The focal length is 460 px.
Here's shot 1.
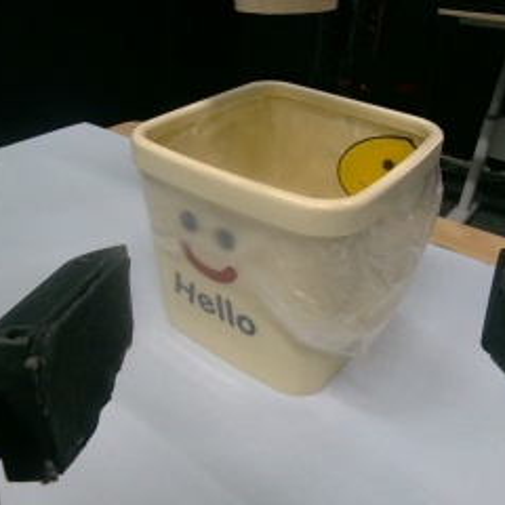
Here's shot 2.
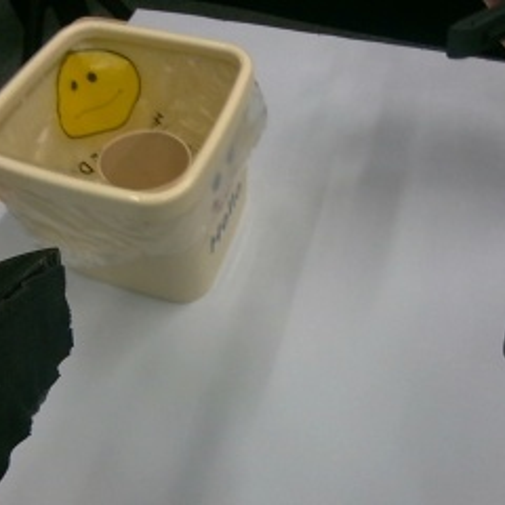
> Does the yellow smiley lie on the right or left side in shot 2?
left
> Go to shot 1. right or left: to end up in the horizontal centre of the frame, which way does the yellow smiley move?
left
